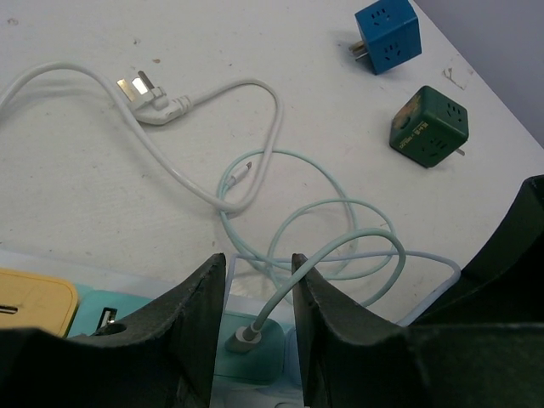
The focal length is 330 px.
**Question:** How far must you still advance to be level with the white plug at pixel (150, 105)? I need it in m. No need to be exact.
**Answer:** That'd be 0.14 meters.

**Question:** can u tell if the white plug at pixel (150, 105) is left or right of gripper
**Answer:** Left.

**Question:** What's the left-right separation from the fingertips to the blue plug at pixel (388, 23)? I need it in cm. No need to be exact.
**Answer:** 14 centimeters to the right or so.

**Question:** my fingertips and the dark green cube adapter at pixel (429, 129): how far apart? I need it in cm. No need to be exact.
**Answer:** It measures 26 centimeters.

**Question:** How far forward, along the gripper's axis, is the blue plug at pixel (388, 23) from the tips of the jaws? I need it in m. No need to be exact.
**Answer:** Around 0.33 meters to go.

